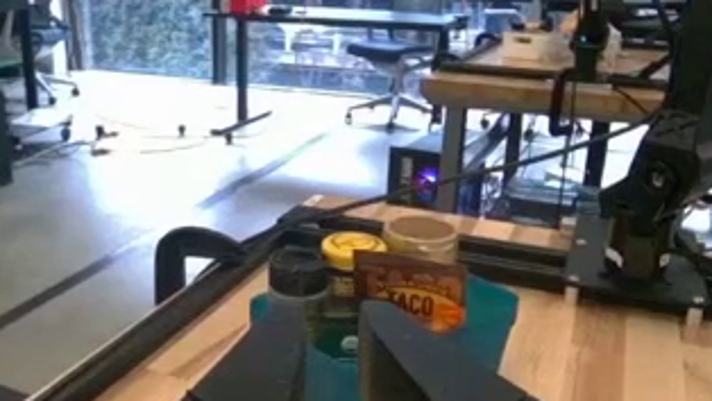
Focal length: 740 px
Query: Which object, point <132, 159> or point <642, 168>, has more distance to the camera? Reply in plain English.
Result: Seen from the camera, of point <132, 159> and point <642, 168> the further one is point <132, 159>.
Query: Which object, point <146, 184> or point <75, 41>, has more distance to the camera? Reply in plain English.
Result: Seen from the camera, of point <146, 184> and point <75, 41> the further one is point <75, 41>.
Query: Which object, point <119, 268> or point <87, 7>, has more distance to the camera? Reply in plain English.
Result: Seen from the camera, of point <119, 268> and point <87, 7> the further one is point <87, 7>.
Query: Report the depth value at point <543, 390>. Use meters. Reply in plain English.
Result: The z-distance from the camera to point <543, 390> is 0.59 meters.
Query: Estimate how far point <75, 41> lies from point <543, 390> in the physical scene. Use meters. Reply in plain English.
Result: The real-world distance between point <543, 390> and point <75, 41> is approximately 5.84 meters.
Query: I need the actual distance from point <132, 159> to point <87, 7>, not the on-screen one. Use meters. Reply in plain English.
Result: The actual distance between point <132, 159> and point <87, 7> is close to 2.04 meters.
